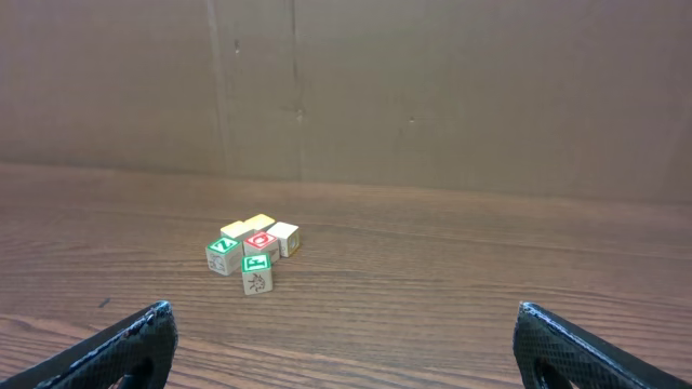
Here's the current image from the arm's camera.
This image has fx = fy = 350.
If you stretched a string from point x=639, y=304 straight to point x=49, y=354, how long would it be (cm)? 56.6
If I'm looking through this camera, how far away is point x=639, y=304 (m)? 0.358
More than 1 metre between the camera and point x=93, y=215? No.
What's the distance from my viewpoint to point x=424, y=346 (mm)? 312
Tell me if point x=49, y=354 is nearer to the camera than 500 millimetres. Yes.
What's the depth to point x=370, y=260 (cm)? 42.6
